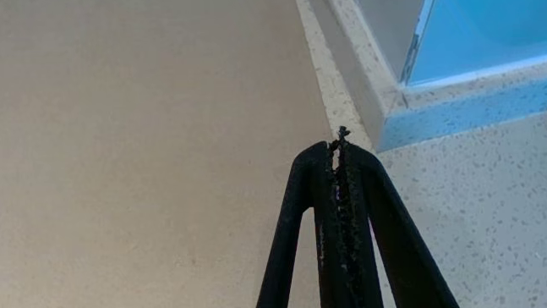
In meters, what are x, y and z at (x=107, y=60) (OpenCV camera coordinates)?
(-0.119, -0.067, 0.399)

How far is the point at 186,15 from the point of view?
42.2cm

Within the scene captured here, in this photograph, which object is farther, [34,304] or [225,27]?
[225,27]

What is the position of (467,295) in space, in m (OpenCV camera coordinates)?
(0.115, 0.084, 0.316)

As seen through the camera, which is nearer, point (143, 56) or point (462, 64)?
point (462, 64)

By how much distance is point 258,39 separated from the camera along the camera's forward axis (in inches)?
16.16

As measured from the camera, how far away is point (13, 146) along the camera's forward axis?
0.36 meters

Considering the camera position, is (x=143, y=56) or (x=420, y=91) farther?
(x=143, y=56)

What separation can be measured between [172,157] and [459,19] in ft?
0.63

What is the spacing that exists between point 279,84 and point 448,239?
0.511 feet

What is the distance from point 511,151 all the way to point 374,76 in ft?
0.37

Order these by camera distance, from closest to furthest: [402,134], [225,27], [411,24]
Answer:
[411,24], [402,134], [225,27]

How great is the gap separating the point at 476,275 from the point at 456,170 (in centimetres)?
7.3

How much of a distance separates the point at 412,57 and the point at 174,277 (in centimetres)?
18.7

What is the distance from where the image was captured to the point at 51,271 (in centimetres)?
32.0

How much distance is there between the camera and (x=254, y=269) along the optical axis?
322 mm

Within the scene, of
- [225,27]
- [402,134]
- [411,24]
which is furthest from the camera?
[225,27]

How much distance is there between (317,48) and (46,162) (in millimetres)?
206

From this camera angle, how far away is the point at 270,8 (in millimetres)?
428

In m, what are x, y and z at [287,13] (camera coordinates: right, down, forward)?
(0.011, -0.108, 0.424)

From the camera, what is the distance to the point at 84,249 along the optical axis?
326 mm

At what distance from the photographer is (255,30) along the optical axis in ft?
1.36

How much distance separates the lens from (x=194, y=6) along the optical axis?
42.8 cm
